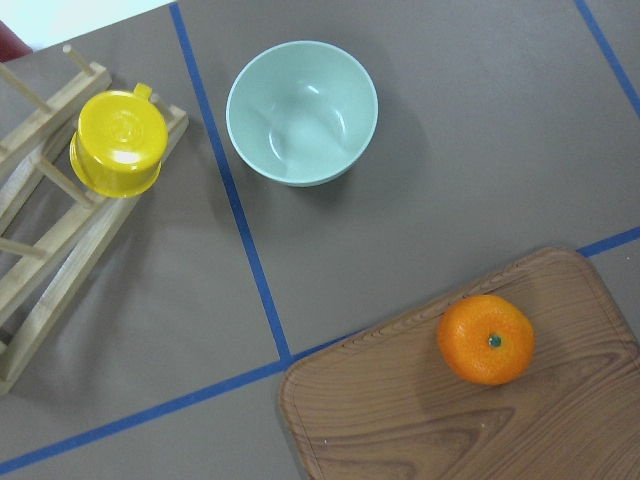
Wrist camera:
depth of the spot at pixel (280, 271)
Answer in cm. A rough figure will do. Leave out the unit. 46
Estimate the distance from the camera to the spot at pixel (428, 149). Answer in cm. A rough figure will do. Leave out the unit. 48
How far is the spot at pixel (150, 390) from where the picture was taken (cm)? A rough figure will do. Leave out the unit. 43
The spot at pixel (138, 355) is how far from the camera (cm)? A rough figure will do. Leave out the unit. 44
